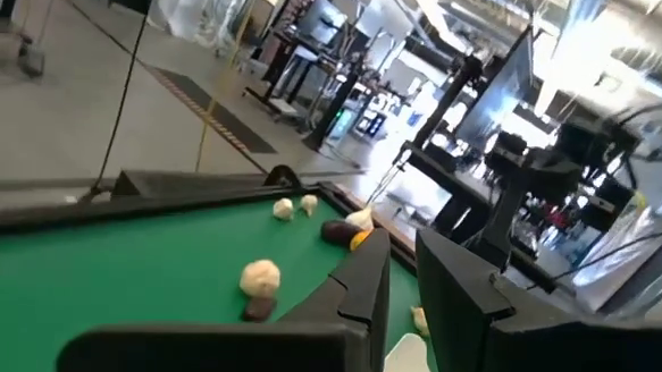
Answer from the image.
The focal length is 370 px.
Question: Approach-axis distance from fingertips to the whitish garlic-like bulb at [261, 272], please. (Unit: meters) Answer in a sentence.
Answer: In the gripper's forward direction, the gap from the tips to the whitish garlic-like bulb at [261, 272] measures 0.272 metres.

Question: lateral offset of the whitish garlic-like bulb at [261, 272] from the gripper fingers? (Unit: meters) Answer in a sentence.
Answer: The lateral offset of the whitish garlic-like bulb at [261, 272] from the gripper fingertips is 0.133 metres to the left.

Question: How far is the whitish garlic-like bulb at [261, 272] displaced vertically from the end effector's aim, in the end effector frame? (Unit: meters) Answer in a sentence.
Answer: Viewed through the wrist-mounted camera, the whitish garlic-like bulb at [261, 272] is displaced vertically from the gripper's boresight by 0.186 metres down.

